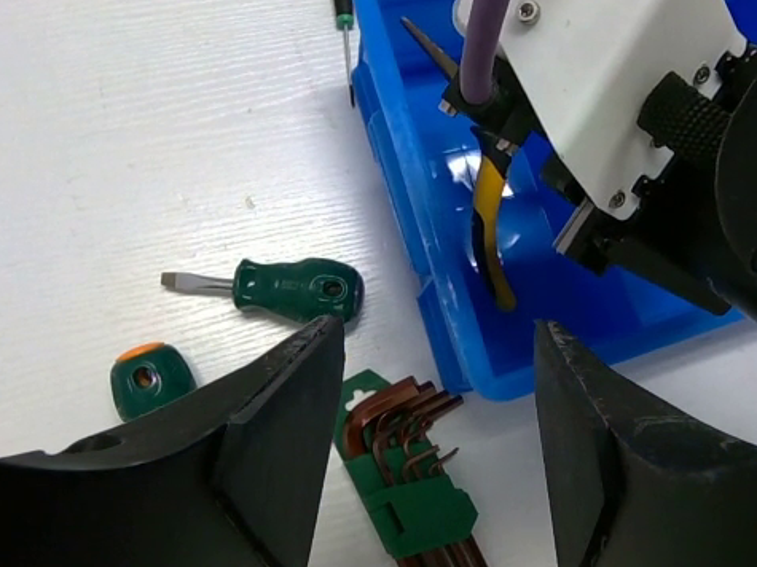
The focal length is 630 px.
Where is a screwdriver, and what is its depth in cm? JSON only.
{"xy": [313, 289], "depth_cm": 29.3}
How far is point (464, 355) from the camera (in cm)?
24.8
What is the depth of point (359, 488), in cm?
29.5
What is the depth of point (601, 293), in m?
0.356
